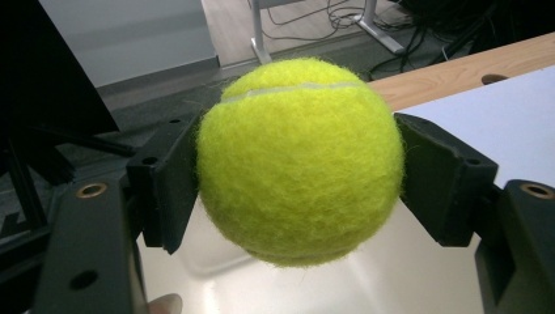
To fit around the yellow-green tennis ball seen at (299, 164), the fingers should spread 67 mm.
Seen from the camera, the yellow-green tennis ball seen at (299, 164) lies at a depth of 78 mm.
